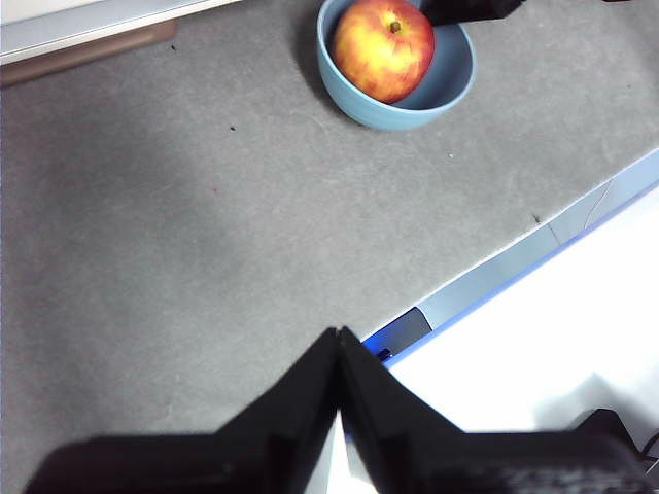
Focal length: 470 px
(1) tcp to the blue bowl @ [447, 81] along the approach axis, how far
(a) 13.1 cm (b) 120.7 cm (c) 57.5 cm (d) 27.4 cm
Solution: (d) 27.4 cm
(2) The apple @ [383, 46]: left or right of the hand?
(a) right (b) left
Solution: (a) right
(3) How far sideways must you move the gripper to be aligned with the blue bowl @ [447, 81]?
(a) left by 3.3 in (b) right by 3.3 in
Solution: (b) right by 3.3 in
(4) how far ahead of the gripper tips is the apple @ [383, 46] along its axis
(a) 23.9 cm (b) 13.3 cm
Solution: (a) 23.9 cm
